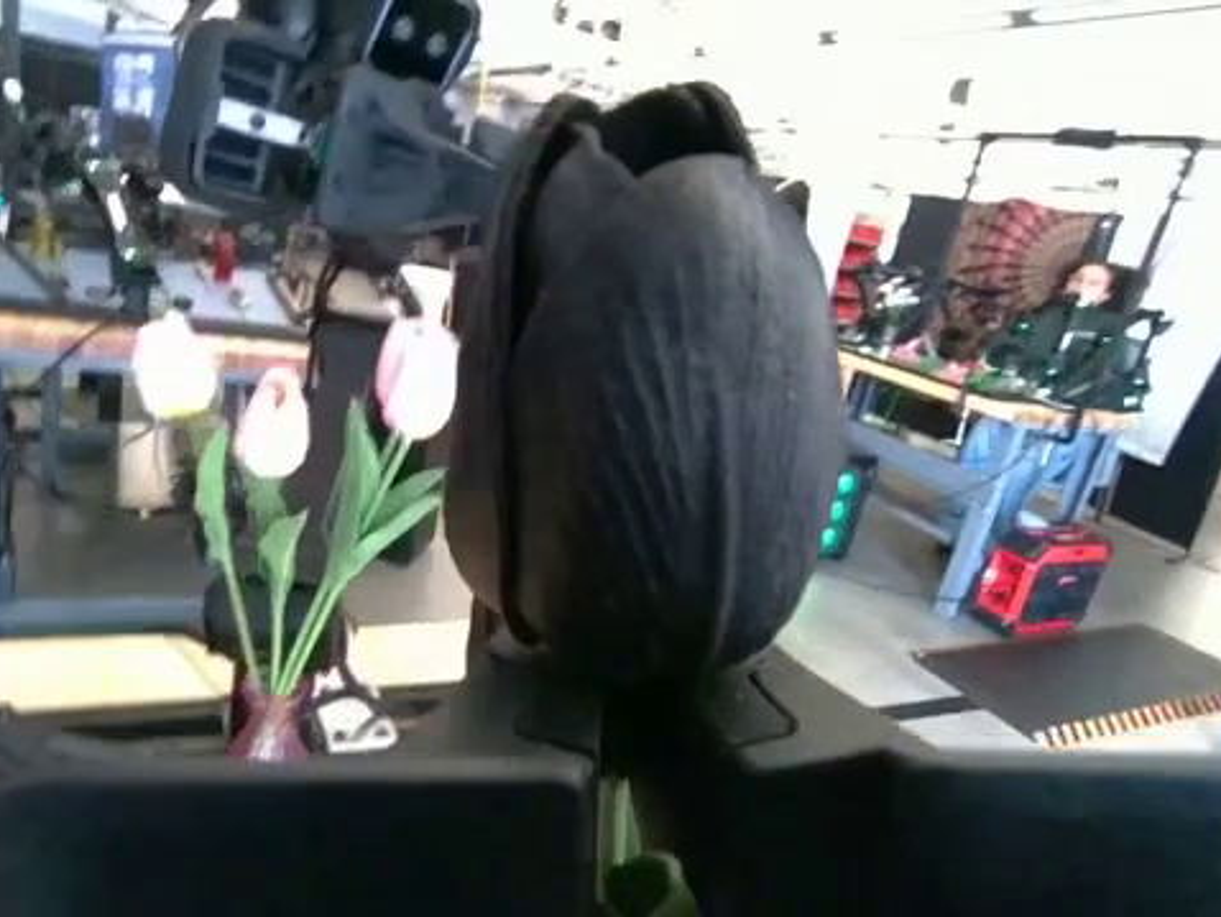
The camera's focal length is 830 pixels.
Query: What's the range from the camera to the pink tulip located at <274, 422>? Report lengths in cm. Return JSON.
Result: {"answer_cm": 33.8}
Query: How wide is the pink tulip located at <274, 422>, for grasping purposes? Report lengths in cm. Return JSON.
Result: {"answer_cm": 2.8}
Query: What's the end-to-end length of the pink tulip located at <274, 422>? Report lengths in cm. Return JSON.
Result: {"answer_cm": 4.6}
